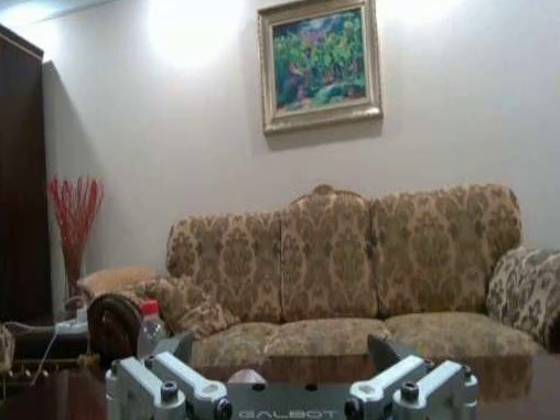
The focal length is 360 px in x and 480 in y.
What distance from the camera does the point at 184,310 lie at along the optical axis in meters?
1.815

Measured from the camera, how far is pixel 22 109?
2.611 metres

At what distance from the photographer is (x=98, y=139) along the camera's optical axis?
275.8 cm

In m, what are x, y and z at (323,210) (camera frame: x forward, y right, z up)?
(2.180, 0.257, -0.002)

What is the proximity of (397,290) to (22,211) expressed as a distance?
2.645 meters

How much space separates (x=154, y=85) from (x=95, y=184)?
2.429 ft

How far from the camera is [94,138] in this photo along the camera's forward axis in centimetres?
276.3

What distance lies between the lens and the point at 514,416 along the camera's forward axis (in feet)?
2.205

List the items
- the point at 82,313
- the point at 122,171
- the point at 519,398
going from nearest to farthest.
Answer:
the point at 519,398
the point at 82,313
the point at 122,171

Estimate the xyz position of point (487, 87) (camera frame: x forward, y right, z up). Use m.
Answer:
(2.335, 1.295, 0.572)

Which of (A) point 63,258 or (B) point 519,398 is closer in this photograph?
(B) point 519,398

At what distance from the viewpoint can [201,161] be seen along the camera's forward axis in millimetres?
2615

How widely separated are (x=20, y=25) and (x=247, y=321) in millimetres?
2738

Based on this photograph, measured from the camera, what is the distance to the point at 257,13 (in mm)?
2540

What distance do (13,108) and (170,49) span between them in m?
1.202

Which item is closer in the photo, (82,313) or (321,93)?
(82,313)

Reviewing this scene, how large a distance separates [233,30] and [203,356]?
5.932 feet

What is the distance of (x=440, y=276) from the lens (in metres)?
1.955

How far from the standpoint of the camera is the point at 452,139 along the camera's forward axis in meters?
2.357

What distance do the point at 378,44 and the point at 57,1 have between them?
256.0 centimetres

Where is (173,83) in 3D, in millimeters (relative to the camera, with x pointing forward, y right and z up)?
(2674, -805, 714)

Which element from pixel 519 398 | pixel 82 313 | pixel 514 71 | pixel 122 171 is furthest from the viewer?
pixel 122 171

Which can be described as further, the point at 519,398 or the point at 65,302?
the point at 65,302
